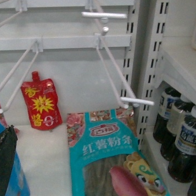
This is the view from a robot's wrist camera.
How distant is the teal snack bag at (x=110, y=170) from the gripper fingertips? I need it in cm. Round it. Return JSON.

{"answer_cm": 41}

